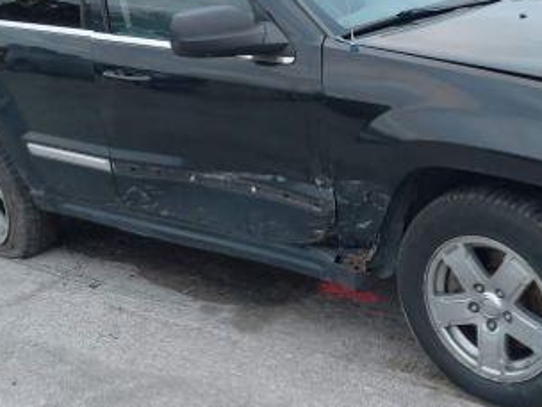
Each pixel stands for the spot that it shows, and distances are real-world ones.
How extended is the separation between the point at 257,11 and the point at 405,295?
1.17m

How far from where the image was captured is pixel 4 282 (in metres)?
5.03

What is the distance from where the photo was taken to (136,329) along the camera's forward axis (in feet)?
14.3

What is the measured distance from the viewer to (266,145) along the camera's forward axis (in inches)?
147

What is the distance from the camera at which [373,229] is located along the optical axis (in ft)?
11.7

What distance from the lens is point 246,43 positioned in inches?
138

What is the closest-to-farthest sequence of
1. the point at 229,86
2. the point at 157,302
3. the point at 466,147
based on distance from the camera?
the point at 466,147 → the point at 229,86 → the point at 157,302

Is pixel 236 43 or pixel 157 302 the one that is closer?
pixel 236 43

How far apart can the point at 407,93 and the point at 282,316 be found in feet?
4.61

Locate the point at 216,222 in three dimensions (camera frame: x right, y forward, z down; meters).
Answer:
(-0.22, 4.08, 0.07)

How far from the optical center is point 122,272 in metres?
5.01

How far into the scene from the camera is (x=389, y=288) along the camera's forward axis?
178 inches

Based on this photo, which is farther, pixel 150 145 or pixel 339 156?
pixel 150 145

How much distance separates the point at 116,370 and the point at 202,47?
4.50ft

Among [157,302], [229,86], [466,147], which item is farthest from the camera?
[157,302]

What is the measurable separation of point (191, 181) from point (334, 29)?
0.93 m

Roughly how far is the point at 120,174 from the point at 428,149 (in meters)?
1.63

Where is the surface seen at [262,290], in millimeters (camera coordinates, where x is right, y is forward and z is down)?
(-34, 4617, 395)

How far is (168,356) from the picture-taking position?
4.09m

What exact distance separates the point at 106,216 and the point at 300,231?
46.8 inches

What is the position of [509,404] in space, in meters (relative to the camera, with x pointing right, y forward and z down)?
(0.81, 3.37, 0.68)

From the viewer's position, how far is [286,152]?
3694 millimetres

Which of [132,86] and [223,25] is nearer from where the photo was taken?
[223,25]
